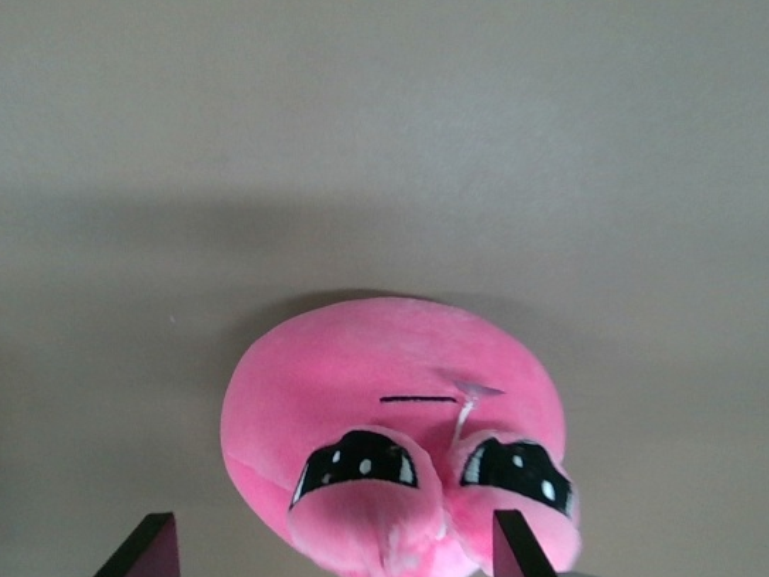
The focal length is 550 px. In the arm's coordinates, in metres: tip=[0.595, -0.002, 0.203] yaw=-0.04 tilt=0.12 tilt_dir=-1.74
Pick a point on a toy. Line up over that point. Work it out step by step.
Toy: at (385, 420)
Where the gripper would land: (342, 461)
Gap right in the picture ≈ 0.017 m
Gap up in the picture ≈ 0.001 m
Picture right, in the arm's axes = (cos(yaw), sin(yaw)) = (cos(-0.04), sin(-0.04)) = (0.999, -0.040)
Picture up, in the arm's axes = (-sin(yaw), cos(yaw)) = (0.040, 0.999)
Move = gap right × picture right + gap up × picture up = 0.017 × (0.999, -0.040) + 0.001 × (0.040, 0.999) = (0.017, 0.000) m
Target = tip + move = (0.595, -0.002) + (0.017, 0.000) = (0.612, -0.002) m
Distance to move = √(0.017² + 0.000²) = 0.017 m
Lined up before moving (within 0.02 m)? 0.017 < 0.02, so yes
